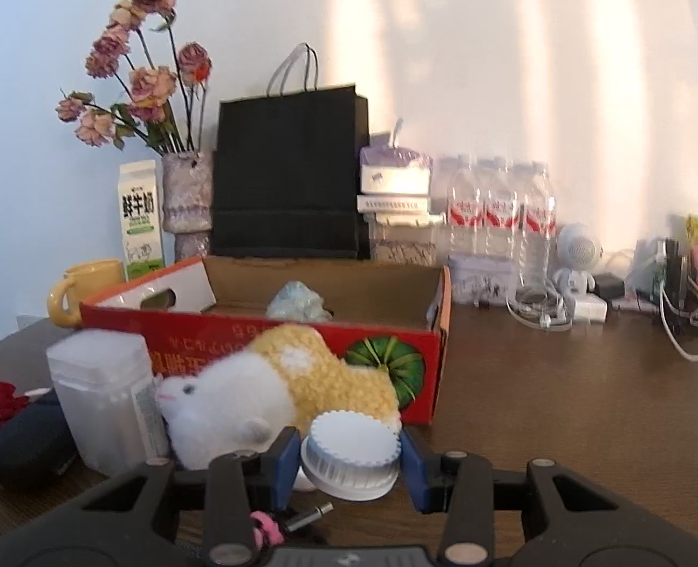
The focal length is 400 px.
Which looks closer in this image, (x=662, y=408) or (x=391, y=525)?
(x=391, y=525)

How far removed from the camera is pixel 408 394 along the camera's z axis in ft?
0.875

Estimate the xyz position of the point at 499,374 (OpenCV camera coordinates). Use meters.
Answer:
(0.143, 0.083, 0.356)

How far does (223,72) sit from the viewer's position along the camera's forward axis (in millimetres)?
730

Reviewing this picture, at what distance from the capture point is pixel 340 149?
0.597 m

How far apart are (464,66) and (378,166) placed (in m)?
0.286

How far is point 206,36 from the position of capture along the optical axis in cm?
71.7

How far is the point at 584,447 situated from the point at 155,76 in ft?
2.438

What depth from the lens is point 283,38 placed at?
2.255ft

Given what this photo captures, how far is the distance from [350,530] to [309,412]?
0.068m

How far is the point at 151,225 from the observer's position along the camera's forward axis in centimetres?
66.7

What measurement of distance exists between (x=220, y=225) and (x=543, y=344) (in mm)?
550

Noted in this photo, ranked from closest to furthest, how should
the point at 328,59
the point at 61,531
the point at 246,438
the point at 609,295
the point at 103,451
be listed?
the point at 61,531 < the point at 246,438 < the point at 103,451 < the point at 609,295 < the point at 328,59

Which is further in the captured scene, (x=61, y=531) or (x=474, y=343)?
(x=474, y=343)

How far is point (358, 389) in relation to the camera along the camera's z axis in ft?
0.722

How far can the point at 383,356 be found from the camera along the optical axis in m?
0.263

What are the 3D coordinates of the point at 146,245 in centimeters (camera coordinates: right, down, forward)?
(-36.9, -7.9, 67.1)

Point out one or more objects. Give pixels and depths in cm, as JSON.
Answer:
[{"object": "white ribbed lid", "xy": [351, 462], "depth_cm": 10.9}]
